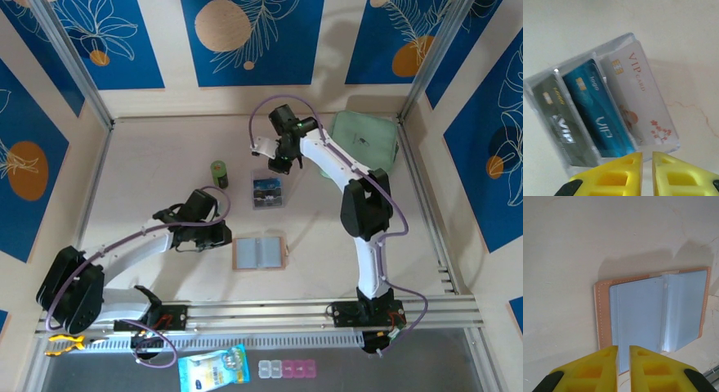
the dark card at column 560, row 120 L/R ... left
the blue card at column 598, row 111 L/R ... left
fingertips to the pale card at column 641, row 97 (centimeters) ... 0 to the left, 1 up, 6 forward
